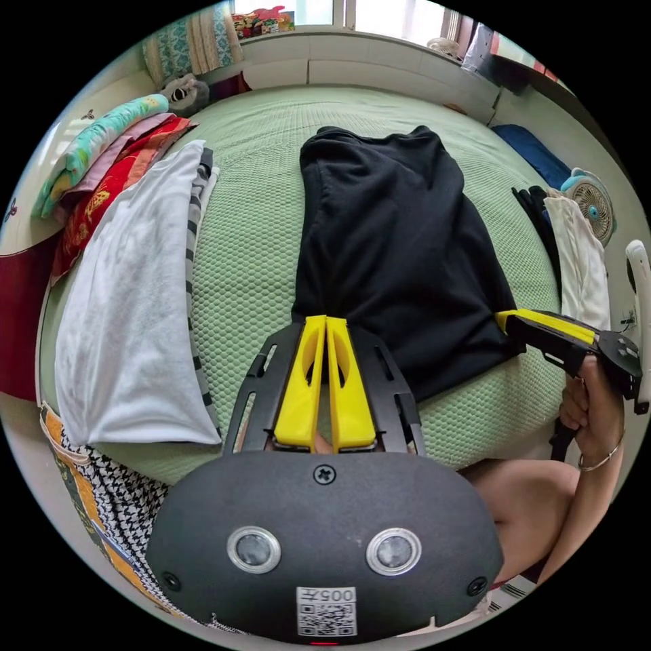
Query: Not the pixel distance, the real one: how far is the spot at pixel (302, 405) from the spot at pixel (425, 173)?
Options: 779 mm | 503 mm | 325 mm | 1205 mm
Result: 325 mm
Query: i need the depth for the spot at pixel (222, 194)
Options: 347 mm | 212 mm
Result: 212 mm
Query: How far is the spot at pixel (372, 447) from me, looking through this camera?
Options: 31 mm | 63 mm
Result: 63 mm
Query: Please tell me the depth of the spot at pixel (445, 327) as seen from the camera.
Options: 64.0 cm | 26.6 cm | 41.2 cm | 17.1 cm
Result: 17.1 cm
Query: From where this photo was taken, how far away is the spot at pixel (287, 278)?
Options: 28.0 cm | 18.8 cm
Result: 18.8 cm
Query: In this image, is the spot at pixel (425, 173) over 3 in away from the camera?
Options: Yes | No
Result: Yes
